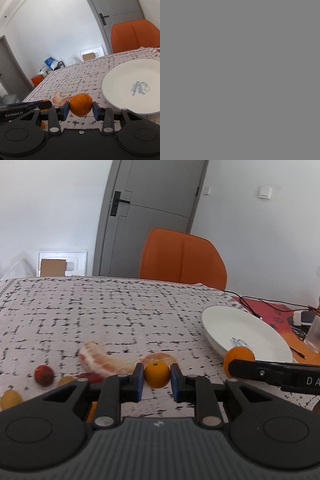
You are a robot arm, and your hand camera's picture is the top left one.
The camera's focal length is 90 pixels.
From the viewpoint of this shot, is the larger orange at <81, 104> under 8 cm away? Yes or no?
No

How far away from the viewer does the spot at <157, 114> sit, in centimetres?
Approx. 12.6 cm

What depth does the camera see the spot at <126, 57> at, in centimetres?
Approx. 36.1 cm

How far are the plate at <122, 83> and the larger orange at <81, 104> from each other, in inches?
Approx. 6.7 in

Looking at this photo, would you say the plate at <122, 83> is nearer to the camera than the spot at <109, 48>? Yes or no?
Yes

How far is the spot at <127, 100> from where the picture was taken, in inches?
Approx. 7.4 in

